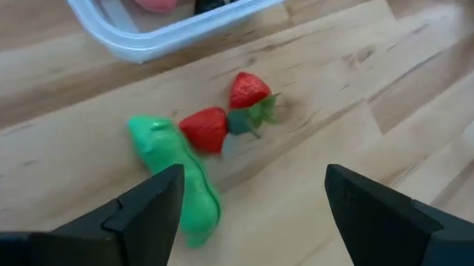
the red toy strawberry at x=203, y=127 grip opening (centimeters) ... 3.0
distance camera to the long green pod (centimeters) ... 16.6
